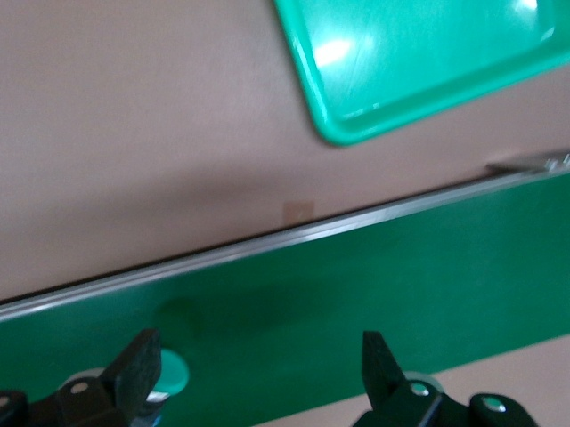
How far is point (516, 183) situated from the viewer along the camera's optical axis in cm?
26.4

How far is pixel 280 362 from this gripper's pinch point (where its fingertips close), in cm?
12.5

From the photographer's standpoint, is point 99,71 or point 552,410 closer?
point 99,71

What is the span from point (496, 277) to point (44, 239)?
1.269ft

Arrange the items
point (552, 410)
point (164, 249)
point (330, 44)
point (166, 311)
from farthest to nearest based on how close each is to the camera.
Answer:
point (552, 410) → point (164, 249) → point (330, 44) → point (166, 311)

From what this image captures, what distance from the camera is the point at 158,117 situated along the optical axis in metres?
0.29

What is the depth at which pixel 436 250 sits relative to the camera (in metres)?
0.27

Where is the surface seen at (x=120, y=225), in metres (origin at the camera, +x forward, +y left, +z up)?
(0.306, 0.148, -0.009)

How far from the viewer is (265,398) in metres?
0.28

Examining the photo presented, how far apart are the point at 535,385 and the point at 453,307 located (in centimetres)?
23.3

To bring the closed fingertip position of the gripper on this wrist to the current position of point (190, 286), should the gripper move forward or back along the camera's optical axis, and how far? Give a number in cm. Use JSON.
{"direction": "forward", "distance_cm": 8.8}

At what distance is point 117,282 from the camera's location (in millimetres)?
254

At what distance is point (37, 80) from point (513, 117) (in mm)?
412

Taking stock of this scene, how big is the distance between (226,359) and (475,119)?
0.30 metres

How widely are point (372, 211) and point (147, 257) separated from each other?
205 mm

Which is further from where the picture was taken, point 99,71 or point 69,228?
point 69,228

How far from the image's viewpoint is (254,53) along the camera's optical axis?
28.2cm

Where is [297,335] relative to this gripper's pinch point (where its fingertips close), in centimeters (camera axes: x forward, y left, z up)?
(10.7, -1.9, -3.5)

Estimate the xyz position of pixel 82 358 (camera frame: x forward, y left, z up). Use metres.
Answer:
(0.255, 0.153, -0.107)

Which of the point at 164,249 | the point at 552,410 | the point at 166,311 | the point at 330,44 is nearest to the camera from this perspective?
the point at 166,311

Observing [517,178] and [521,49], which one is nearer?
[517,178]

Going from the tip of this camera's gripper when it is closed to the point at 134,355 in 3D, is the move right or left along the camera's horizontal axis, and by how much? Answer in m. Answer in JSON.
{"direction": "left", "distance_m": 0.045}

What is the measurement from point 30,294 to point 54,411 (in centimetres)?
27.2

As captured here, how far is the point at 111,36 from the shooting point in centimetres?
26.9

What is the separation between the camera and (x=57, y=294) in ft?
0.83

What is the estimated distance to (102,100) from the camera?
10.99 inches

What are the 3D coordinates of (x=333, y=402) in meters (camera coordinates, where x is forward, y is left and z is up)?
(0.288, -0.039, -0.158)
